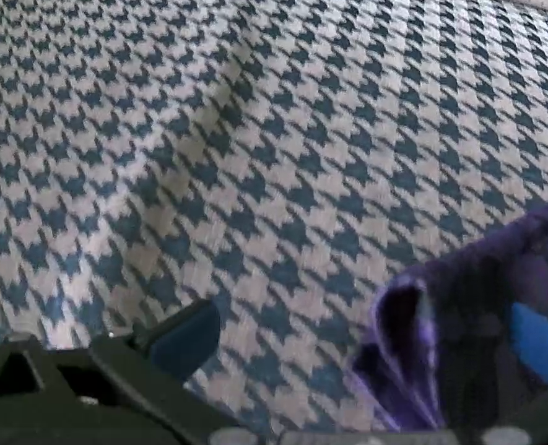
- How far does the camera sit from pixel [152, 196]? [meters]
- It's about 0.208 m away.
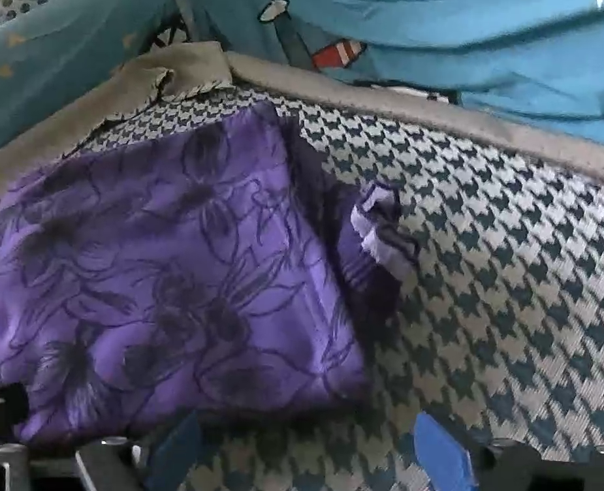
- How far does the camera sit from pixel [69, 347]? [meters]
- It's about 0.214 m away.
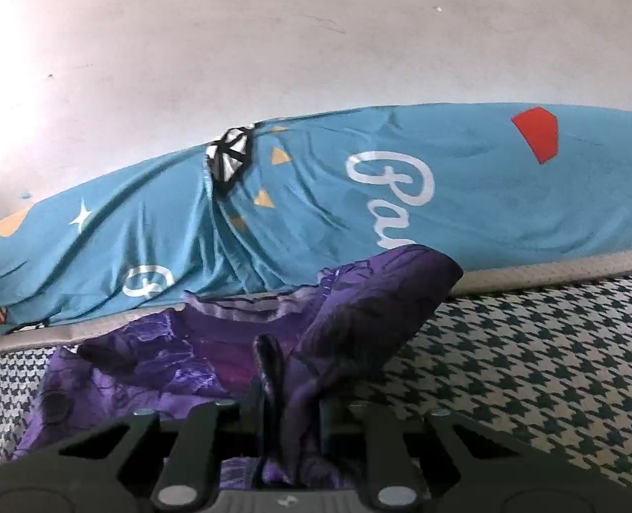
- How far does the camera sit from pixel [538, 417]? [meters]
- It's about 0.202 m away.
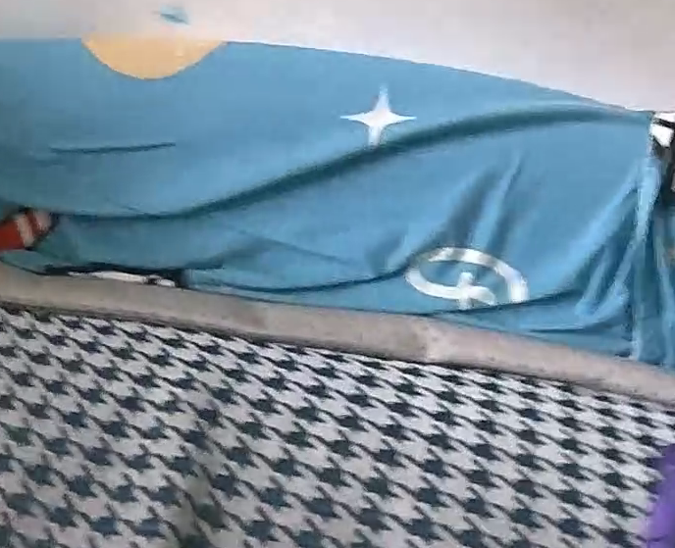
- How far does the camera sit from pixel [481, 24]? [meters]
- It's about 0.505 m away.
